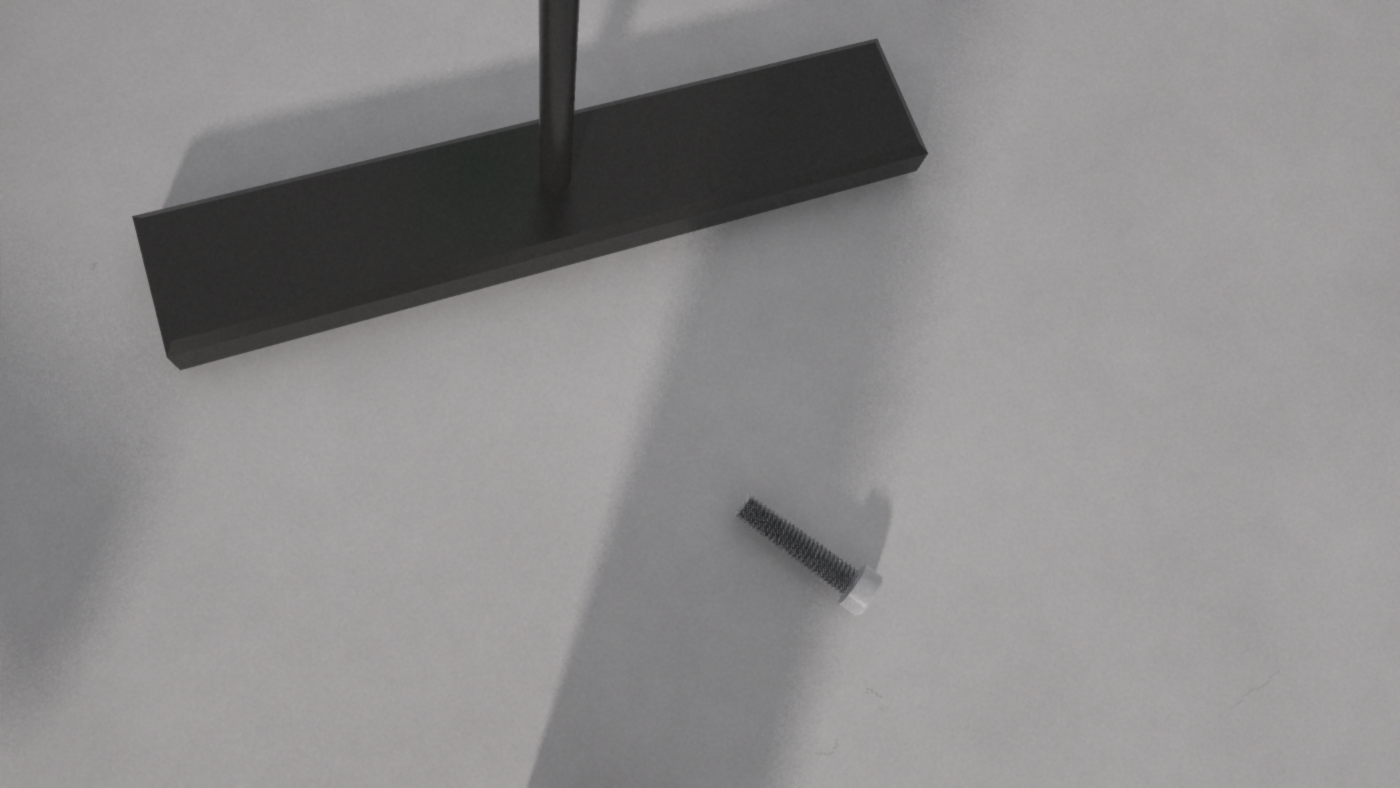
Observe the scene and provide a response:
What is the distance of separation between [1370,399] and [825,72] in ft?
0.471

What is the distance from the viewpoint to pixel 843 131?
0.778 ft

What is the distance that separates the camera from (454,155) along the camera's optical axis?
0.223 meters

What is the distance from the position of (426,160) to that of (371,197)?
0.013 m

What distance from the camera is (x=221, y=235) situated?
0.695ft

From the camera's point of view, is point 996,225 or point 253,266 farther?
point 996,225

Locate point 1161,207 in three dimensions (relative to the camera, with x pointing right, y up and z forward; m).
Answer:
(0.107, 0.043, 0.257)

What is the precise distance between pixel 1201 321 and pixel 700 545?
0.126 m

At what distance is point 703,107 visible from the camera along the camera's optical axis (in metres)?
0.234

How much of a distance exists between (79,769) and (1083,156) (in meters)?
0.241

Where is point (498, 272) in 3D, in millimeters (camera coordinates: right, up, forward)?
(-40, 24, 221)

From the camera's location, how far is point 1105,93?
264 millimetres

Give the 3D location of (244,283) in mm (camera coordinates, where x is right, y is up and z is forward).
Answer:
(-87, 21, 210)

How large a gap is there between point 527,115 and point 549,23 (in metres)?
0.072

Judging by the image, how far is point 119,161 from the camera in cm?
22.6

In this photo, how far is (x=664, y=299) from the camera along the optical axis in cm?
23.3

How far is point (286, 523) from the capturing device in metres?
0.209

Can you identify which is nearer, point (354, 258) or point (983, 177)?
point (354, 258)

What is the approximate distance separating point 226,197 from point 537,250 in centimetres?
6.1

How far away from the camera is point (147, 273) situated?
0.687 feet
